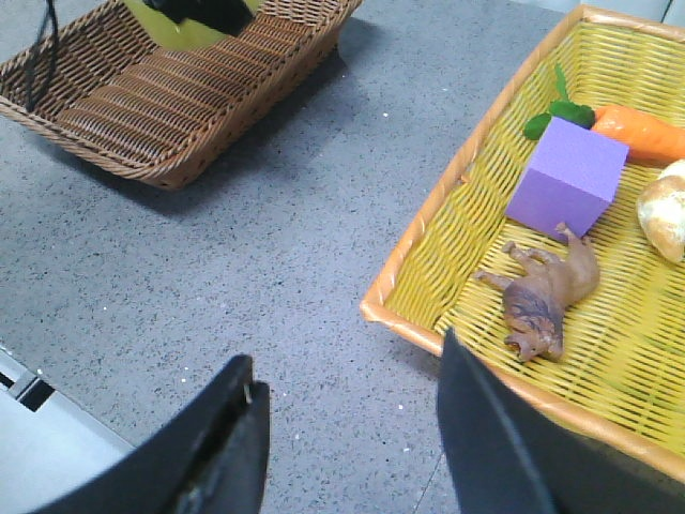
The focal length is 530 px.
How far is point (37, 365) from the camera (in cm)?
38.4
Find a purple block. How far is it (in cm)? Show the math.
Location: (572, 176)
Edges: (546, 233), (592, 133)
Span in pixels = √((592 − 546)² + (233 − 133)²) = 110 px
Physical span ≈ 8.1 cm
Distance = focal length × physical span ÷ span in pixels = 530 × 8.1 ÷ 110 = 39.0 cm
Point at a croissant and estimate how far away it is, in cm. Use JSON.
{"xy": [661, 198], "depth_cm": 39.0}
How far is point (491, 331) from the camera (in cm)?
36.6
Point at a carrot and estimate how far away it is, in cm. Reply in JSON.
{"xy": [655, 141], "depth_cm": 43.3}
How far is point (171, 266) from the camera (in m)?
0.43
